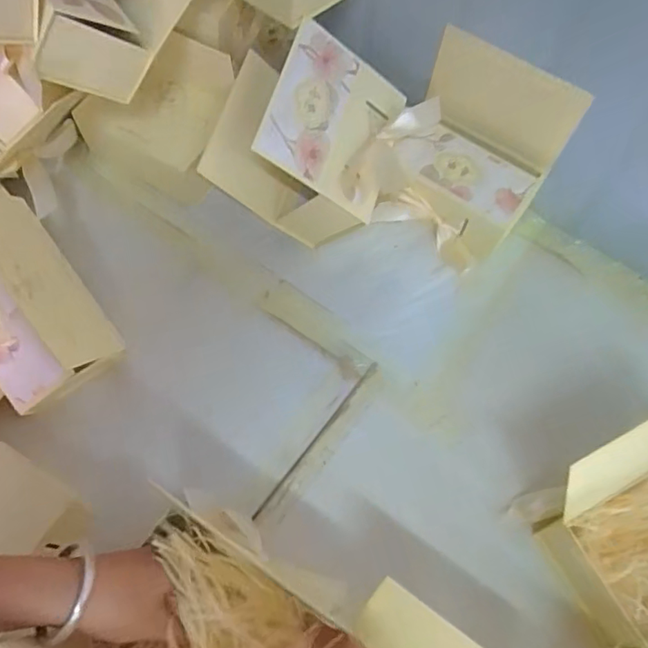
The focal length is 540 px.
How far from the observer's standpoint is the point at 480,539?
19.03 inches

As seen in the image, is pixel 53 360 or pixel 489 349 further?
pixel 489 349

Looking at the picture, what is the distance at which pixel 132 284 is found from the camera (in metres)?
0.606

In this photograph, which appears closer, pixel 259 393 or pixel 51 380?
pixel 51 380

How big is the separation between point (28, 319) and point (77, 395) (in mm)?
128

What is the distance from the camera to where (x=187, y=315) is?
581 millimetres

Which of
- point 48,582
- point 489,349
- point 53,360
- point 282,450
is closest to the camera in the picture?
point 48,582

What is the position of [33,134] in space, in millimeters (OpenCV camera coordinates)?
(-299, -195, 559)

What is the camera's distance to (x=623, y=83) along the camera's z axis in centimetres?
52.0

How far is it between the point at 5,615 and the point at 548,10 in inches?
24.24

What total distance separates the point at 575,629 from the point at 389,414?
0.747 ft

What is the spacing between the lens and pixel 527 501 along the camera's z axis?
18.80 inches

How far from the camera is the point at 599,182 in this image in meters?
0.591

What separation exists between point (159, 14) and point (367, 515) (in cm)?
49.4

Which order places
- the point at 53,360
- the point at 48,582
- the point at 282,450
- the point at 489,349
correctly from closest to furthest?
the point at 48,582, the point at 53,360, the point at 282,450, the point at 489,349

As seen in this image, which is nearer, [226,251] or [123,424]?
[123,424]

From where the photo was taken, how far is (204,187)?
0.591m

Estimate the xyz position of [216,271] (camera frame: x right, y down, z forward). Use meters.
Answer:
(-0.118, -0.057, 0.595)

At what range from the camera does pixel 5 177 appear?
0.552m

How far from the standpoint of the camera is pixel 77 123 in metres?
0.618

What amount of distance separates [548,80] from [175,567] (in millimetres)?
521

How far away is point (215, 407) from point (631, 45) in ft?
1.683

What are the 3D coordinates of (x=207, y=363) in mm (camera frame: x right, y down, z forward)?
(-120, 41, 557)
